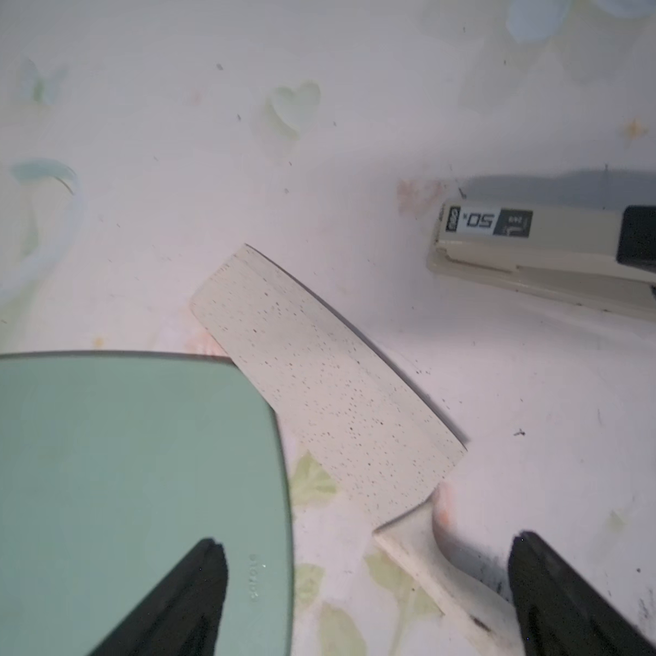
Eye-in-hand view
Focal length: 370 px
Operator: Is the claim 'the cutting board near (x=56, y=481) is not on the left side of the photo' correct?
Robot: no
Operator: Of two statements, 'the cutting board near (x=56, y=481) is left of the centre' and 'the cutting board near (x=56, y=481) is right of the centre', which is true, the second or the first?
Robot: the first
